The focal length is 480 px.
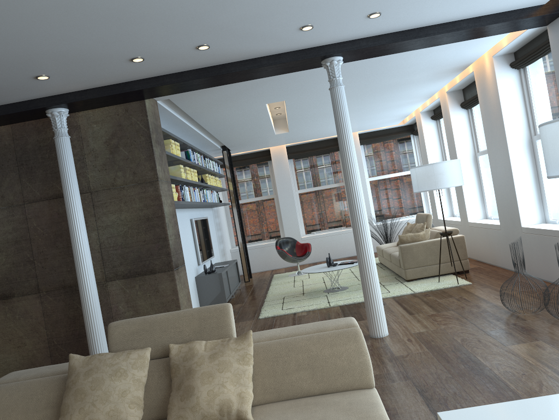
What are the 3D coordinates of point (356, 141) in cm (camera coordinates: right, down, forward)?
(190, -168, 1198)

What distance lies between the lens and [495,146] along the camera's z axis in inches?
272

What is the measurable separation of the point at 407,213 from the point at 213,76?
8478 millimetres

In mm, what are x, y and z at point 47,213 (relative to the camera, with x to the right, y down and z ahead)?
(-2584, 33, 5385)

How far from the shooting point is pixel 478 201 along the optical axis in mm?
8562

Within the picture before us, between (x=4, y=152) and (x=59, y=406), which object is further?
(x=4, y=152)

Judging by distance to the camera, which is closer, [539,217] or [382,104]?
[539,217]

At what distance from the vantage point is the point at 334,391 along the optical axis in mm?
2734

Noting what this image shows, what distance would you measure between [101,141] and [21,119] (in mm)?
861

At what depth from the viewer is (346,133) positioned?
16.3 feet

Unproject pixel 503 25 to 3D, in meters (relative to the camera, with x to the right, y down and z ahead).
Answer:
(2.25, -1.84, 4.86)

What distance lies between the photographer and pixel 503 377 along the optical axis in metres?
3.48

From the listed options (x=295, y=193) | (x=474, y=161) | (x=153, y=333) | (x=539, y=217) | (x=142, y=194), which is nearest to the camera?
(x=153, y=333)

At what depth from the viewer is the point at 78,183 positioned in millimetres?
5370

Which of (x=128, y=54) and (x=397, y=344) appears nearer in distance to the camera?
(x=128, y=54)

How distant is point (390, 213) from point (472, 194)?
380 centimetres

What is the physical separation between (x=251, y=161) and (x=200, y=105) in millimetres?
5854

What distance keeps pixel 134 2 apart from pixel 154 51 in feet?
3.16

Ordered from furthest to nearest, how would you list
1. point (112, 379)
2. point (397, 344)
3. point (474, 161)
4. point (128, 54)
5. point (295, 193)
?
point (295, 193) > point (474, 161) > point (397, 344) > point (128, 54) > point (112, 379)

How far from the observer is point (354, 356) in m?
2.78

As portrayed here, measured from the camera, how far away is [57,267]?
5.38 meters

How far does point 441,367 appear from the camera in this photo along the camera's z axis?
3.87 metres

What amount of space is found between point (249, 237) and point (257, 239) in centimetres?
23
